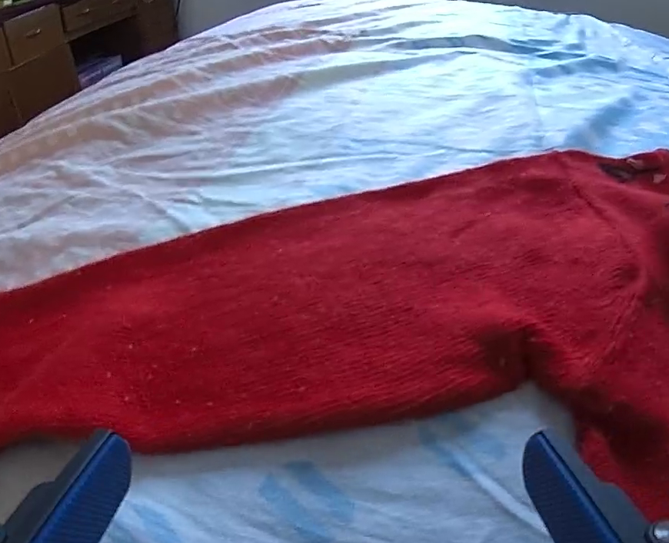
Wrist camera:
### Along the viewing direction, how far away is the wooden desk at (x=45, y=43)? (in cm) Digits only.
129.7

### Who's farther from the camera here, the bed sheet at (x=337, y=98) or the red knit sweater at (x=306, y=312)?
bed sheet

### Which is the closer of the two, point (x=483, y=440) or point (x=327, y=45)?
point (x=483, y=440)

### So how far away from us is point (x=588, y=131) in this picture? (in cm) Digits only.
33.6

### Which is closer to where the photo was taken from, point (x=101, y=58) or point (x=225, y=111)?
point (x=225, y=111)

